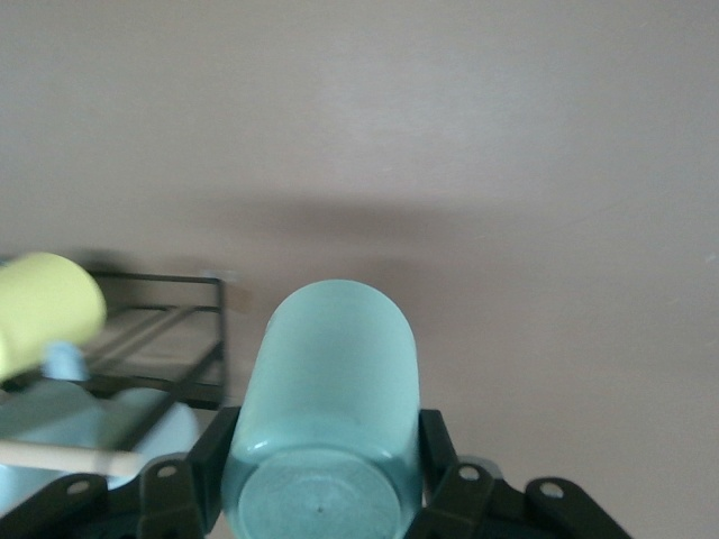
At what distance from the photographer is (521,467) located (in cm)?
43.3

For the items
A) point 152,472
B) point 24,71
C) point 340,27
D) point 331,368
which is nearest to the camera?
point 152,472

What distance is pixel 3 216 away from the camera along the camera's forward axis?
399 millimetres

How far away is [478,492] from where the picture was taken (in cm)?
10.5

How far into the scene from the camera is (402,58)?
1.133ft

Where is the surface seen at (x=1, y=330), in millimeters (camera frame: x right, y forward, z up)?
(-214, 255, -35)

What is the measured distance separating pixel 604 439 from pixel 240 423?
41.2cm

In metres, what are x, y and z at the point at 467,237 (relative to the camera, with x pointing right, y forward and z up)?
(0.092, 0.378, 0.029)

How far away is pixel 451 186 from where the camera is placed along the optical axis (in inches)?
14.50

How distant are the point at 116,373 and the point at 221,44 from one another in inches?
12.79

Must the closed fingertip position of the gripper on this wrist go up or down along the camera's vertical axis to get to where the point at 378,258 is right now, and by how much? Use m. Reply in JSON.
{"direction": "up", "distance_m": 0.071}

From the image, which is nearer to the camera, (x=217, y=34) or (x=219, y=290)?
(x=217, y=34)

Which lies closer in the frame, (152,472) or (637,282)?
(152,472)

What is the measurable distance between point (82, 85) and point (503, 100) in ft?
1.157

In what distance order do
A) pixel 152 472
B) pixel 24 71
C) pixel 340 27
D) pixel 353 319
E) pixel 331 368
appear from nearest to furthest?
pixel 152 472
pixel 331 368
pixel 353 319
pixel 340 27
pixel 24 71

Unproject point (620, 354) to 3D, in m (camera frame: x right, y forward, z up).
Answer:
(0.238, 0.397, -0.076)

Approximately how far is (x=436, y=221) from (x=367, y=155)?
0.267 feet

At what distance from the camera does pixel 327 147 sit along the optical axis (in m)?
0.366

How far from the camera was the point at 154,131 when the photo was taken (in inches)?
14.64

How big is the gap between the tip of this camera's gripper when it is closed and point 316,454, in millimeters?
47

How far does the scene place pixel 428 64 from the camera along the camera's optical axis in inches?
13.59

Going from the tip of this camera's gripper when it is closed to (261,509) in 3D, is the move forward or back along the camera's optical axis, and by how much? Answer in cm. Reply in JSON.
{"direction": "back", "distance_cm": 4.2}

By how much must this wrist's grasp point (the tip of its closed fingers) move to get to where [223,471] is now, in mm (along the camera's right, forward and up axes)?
(-34, -25, -4)

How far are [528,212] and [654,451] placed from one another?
0.272 meters

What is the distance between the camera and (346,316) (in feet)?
0.572

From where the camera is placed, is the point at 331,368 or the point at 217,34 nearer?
the point at 331,368

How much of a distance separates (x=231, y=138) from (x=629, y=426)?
17.89 inches
